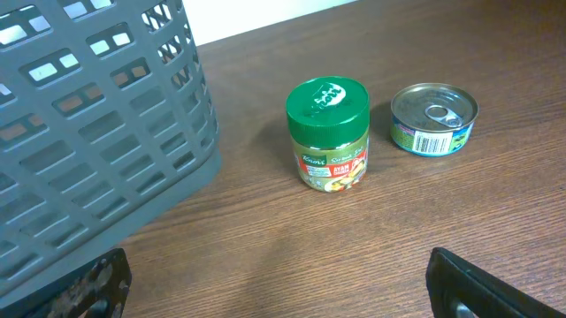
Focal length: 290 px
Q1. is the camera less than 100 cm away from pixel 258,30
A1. Yes

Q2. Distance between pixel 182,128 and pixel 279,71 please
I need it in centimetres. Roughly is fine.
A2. 23 cm

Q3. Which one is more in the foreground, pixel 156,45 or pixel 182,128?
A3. Pixel 156,45

